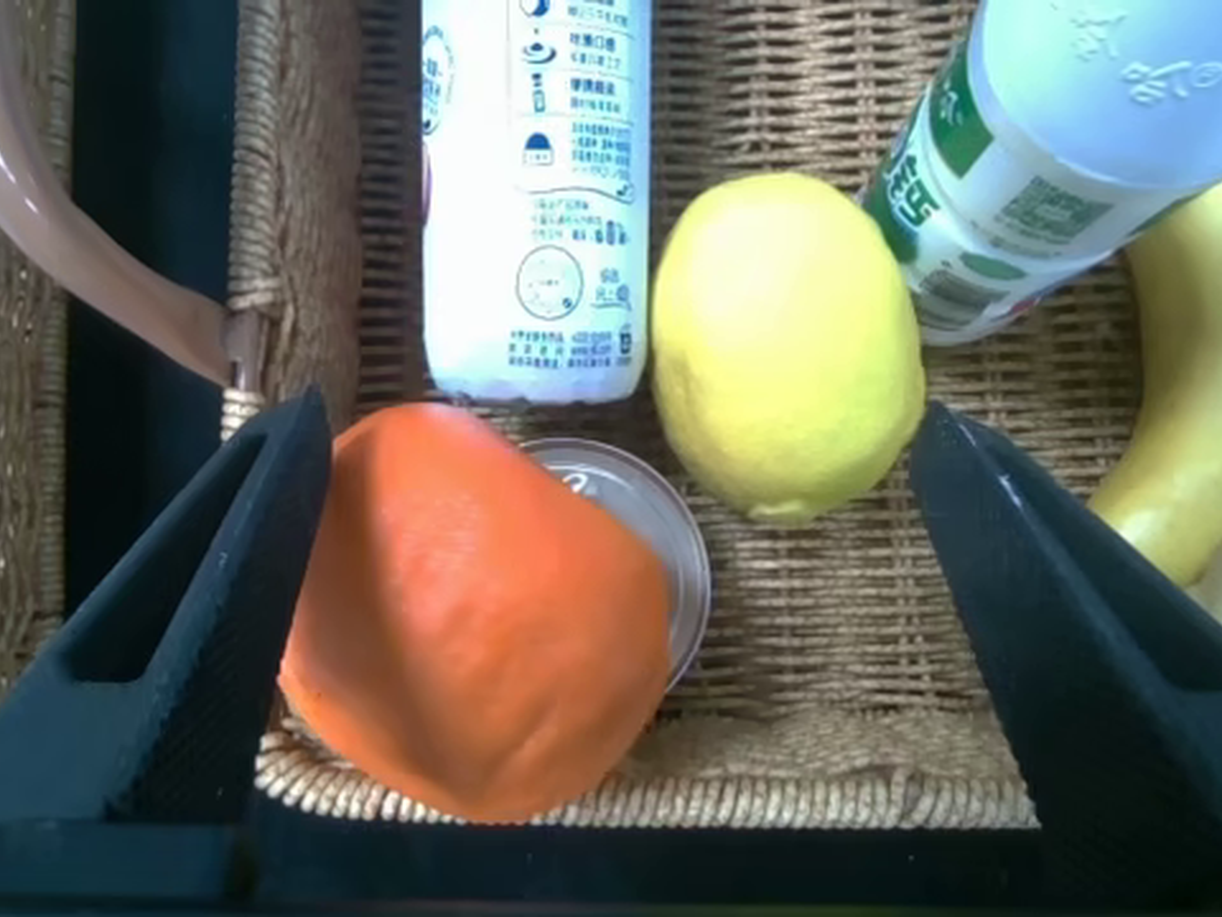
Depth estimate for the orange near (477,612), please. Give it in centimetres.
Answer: approximately 11.6 centimetres
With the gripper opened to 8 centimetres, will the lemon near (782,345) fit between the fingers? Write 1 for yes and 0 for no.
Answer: 1
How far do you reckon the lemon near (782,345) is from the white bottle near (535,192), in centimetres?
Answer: approximately 6.0 centimetres
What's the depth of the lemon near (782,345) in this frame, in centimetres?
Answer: approximately 17.3 centimetres
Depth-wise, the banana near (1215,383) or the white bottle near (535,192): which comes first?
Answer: the white bottle
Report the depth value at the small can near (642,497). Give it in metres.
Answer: approximately 0.185 metres
